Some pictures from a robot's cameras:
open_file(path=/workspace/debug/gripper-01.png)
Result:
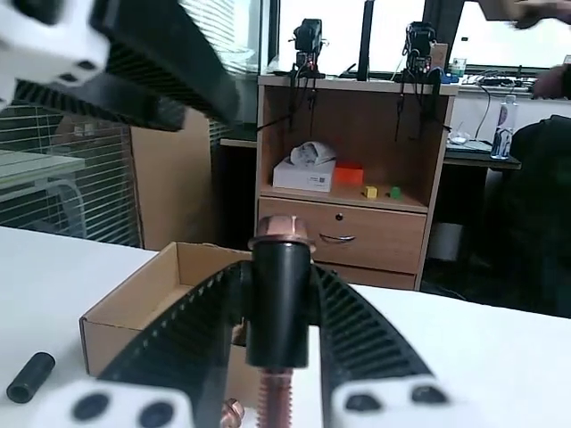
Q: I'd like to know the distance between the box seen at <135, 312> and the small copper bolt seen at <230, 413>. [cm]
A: 15.1 cm
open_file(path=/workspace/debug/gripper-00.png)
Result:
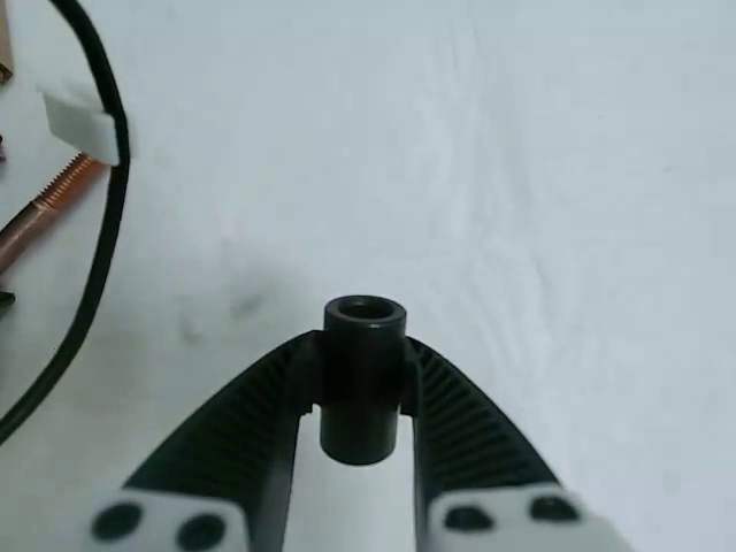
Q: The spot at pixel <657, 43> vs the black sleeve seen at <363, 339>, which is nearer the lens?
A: the black sleeve seen at <363, 339>
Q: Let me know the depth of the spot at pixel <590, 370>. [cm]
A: 17.2 cm
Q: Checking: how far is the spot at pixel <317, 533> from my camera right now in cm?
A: 16.9 cm
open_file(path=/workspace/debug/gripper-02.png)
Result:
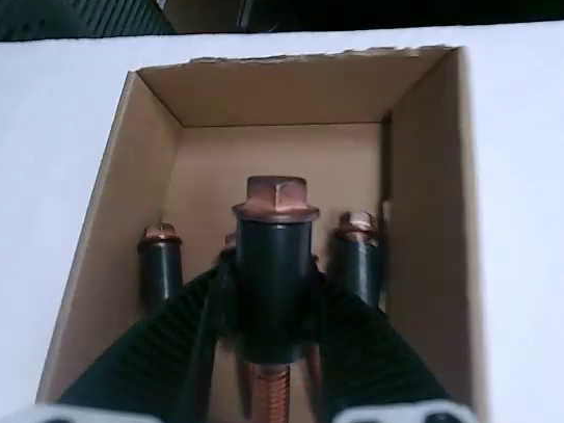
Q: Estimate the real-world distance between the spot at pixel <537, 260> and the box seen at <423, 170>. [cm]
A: 6.4 cm
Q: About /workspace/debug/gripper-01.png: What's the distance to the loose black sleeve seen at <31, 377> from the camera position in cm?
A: 28.3 cm
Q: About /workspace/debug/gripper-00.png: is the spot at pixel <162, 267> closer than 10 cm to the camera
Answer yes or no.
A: no
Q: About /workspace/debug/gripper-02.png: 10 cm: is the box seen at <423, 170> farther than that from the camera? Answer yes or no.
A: yes
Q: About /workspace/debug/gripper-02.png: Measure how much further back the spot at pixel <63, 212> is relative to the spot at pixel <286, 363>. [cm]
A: 15.0 cm
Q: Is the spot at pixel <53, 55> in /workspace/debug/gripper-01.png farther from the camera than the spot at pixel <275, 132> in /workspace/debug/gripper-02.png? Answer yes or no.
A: no
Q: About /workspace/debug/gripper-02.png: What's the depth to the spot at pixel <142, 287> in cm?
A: 22.8 cm
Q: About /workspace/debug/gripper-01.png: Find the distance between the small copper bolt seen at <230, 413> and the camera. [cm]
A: 26.7 cm
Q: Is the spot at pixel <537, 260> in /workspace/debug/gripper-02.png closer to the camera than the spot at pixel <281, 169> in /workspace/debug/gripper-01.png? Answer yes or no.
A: yes
